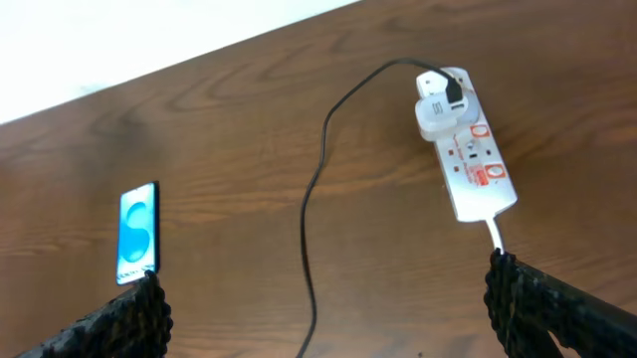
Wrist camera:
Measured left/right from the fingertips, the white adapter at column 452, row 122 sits 15.4 cm to the right.
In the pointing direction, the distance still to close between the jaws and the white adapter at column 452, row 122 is 28.9 cm.
